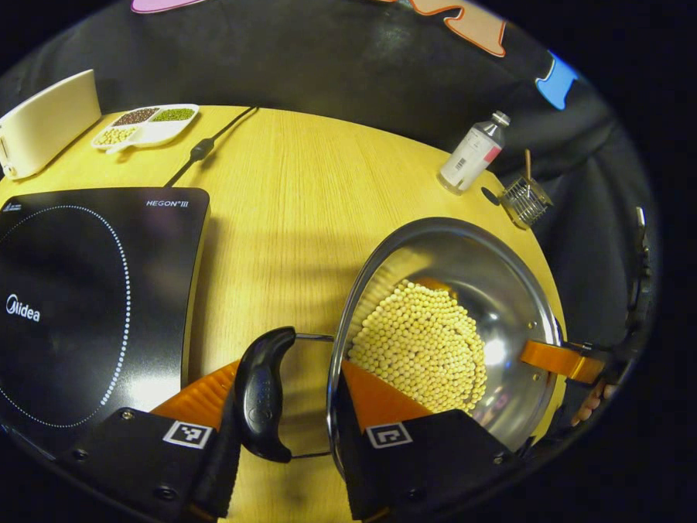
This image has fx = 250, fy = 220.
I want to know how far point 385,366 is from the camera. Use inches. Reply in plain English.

Looking through the camera, point 385,366 is about 7.3 in away.

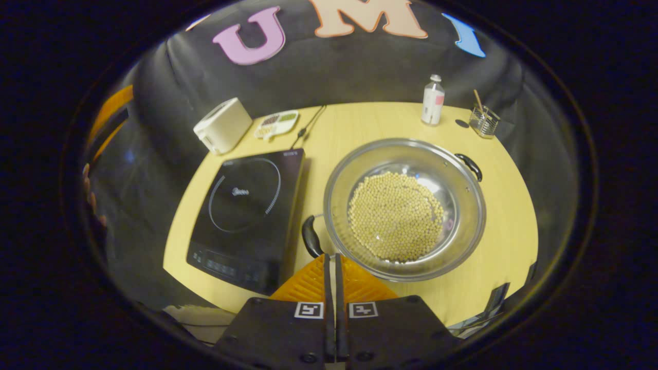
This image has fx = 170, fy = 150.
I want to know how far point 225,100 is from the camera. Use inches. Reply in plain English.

Looking through the camera, point 225,100 is about 19.5 in away.

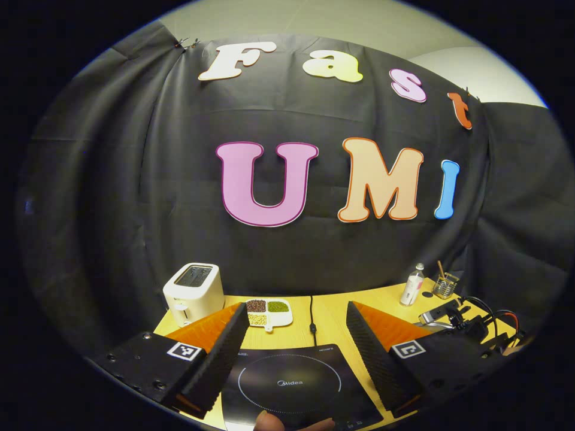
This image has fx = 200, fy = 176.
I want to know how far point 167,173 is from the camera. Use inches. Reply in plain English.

Looking through the camera, point 167,173 is about 22.1 in away.

